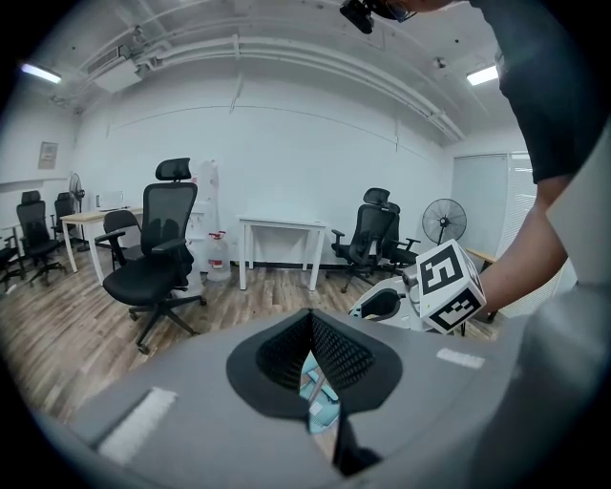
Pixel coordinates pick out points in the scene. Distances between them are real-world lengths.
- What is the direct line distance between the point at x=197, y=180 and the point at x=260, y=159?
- approx. 2.4 feet
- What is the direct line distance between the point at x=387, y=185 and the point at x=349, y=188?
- approx. 2.1 feet
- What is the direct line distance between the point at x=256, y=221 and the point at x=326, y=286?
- approx. 3.5 feet
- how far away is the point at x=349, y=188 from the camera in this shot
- approx. 5.9 feet
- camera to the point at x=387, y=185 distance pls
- approx. 6.2 feet
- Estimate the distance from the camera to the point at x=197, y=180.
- approx. 4.1 feet
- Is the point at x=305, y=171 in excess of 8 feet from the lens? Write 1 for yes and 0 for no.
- 0
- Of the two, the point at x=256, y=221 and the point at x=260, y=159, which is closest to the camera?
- the point at x=256, y=221
